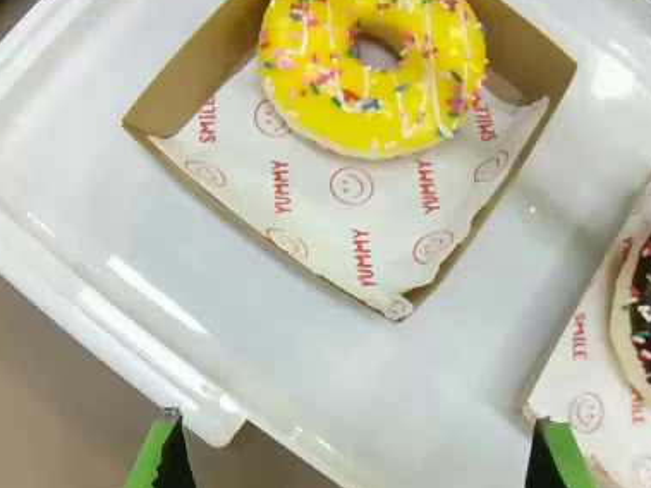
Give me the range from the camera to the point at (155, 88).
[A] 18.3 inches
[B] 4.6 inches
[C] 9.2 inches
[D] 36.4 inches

C

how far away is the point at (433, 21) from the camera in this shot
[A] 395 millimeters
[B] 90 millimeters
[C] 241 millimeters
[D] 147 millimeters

C

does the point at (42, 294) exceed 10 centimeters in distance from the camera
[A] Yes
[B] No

A

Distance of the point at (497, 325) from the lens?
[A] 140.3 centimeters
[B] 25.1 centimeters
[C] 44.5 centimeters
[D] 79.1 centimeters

B

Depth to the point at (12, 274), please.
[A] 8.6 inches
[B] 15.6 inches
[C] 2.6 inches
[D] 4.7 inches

A

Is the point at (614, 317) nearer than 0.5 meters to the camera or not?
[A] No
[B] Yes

B

